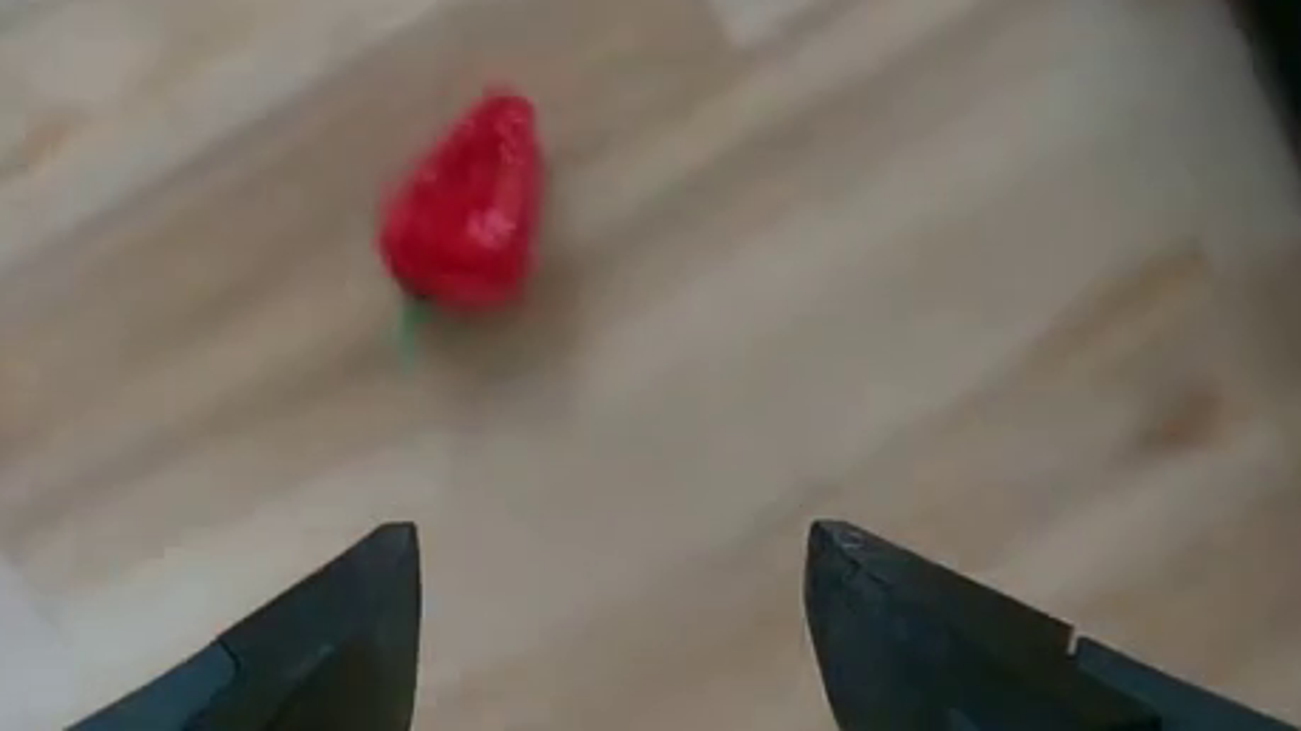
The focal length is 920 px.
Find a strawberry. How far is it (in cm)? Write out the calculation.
Location: (469, 205)
Edge pixels: (459, 114), (459, 313)
Apparent span = 313 − 114 = 199 px
Physical span ≈ 3.5 cm
Depth = focal length × physical span / apparent span = 920 × 3.5 / 199 = 16.2 cm
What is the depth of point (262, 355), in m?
0.180
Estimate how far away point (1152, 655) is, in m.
0.198
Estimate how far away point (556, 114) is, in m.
0.175
